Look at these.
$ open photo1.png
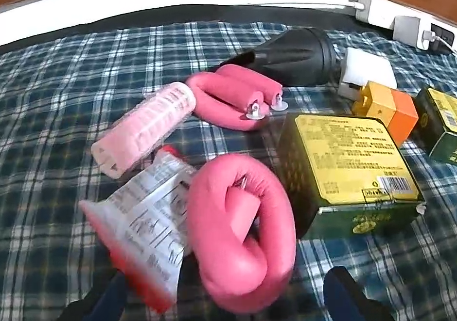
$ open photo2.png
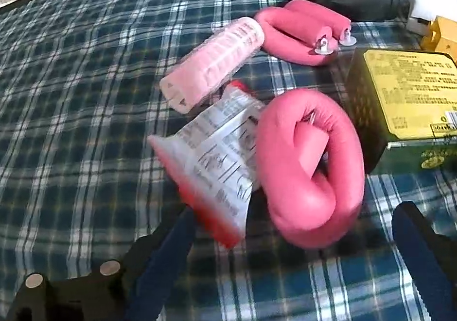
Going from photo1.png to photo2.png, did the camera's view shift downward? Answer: Yes.
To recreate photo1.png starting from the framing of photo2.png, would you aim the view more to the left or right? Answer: Right.
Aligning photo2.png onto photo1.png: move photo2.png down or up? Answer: Down.
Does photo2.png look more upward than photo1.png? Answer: No.
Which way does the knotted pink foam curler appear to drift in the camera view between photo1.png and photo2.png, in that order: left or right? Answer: Right.
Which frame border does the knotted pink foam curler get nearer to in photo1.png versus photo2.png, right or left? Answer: Left.
